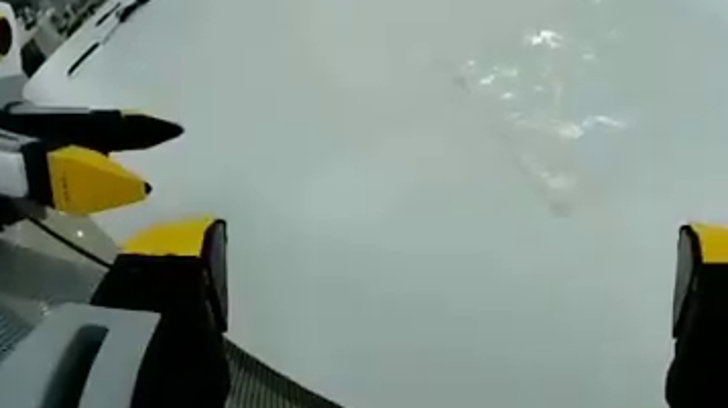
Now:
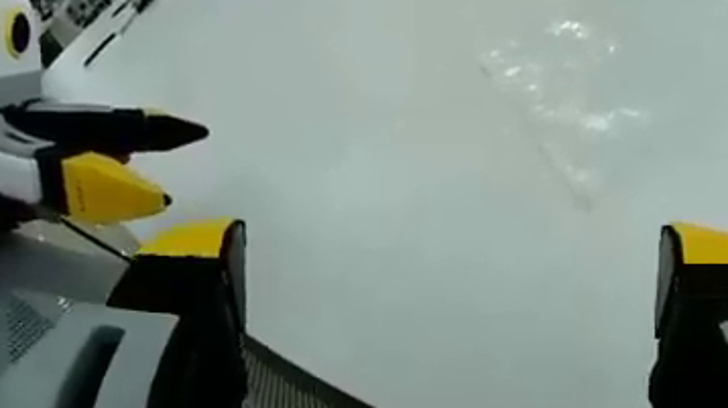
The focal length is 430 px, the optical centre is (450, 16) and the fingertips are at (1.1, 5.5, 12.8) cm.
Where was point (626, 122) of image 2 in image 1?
[602, 129]
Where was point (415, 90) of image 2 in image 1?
[392, 98]
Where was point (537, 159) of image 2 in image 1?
[514, 166]
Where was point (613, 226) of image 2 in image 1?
[593, 232]
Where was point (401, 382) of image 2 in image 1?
[382, 386]
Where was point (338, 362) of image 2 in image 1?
[320, 367]
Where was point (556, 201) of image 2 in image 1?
[533, 208]
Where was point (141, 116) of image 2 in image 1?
[119, 116]
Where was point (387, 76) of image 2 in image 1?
[364, 84]
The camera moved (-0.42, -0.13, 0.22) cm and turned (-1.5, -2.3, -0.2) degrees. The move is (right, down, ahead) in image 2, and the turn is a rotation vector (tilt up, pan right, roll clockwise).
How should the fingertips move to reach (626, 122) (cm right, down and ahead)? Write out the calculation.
In image 1: (602, 129)
Lens distortion: too large to triangulate
Depth ≈ 23.2 cm
Right of the camera ≈ 10.3 cm
Down from the camera ≈ 6.3 cm
From the fingertips = (right, down, depth) − fingertips = (10.3, 6.3, 23.2) − (1.1, 5.5, 12.8) = (9.2, 0.8, 10.4) cm
Would the fingertips close on that exact spot? no
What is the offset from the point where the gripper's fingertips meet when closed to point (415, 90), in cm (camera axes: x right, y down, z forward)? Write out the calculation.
In image 1: (392, 98)
Lens distortion: small
With the camera's turn undone = (392, 98) rotated by (1.5, 2.3, 0.2) degrees = (409, 86)
Disparity in x = 409 − 415 = -6 px, too small to triangulate
Depth ≈ 32.1 cm
Right of the camera = (x − centre x) × depth ÷ focal length = (415 − 450) × 32.1 ÷ 430 = -2.6 cm
Down from the camera = (y − centre y) × depth ÷ focal length = (90 − 16) × 32.1 ÷ 430 = 5.5 cm
From the fingertips = (right, down, depth) − fingertips = (-2.6, 5.5, 32.1) − (1.1, 5.5, 12.8) = (-3.7, 0.0, 19.3) cm
Would the fingertips close on that exact spot? no
